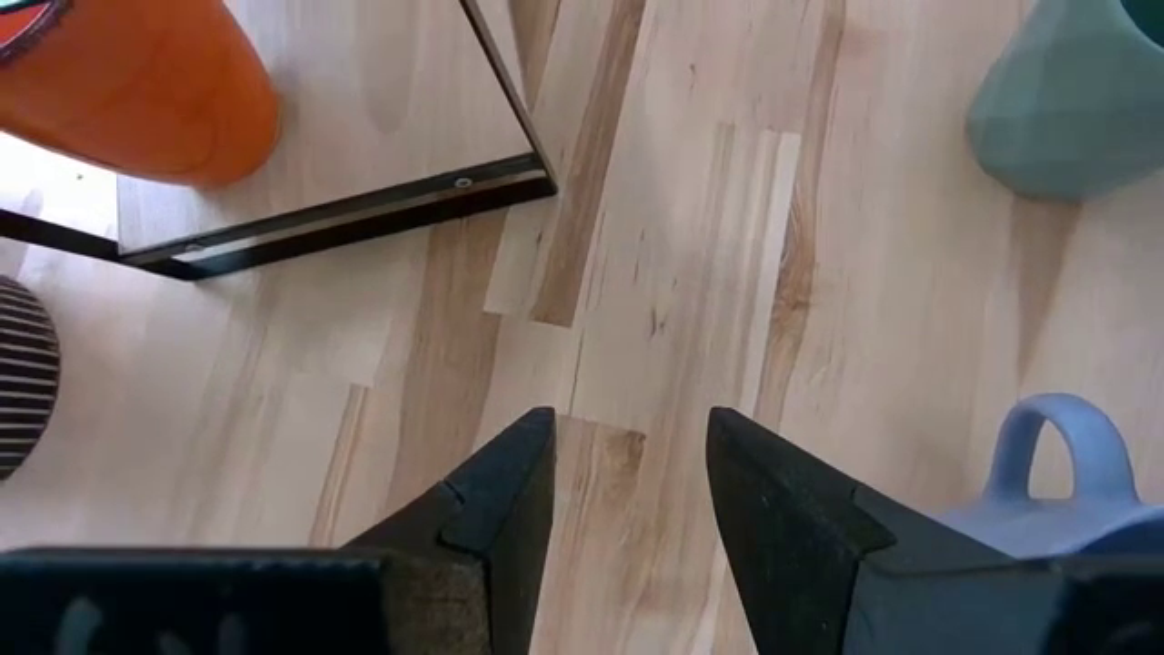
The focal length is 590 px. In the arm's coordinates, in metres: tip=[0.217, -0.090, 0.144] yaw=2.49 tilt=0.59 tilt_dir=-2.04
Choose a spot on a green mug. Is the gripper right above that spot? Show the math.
Green mug: at (1064, 120)
Going straight down, the gripper lands at: (655, 455)
Offset right in the picture ≈ 0.151 m
Offset up in the picture ≈ 0.115 m
Picture right, in the arm's axes = (cos(yaw), sin(yaw)) = (cos(2.49), sin(2.49)) = (-0.795, 0.606)
Picture up, in the arm's axes = (-sin(yaw), cos(yaw)) = (-0.606, -0.795)
Move = offset right · picture right + offset up · picture up = 0.151 · (-0.795, 0.606) + 0.115 · (-0.606, -0.795) = (-0.190, 0.000) m
New position = tip + move = (0.217, -0.090) + (-0.190, 0.000) = (0.027, -0.090) m
Distance to move = √((-0.190)² + 0.000²) = 0.190 m
Lined up (within 0.02 m)? 0.190 ≥ 0.02, so no
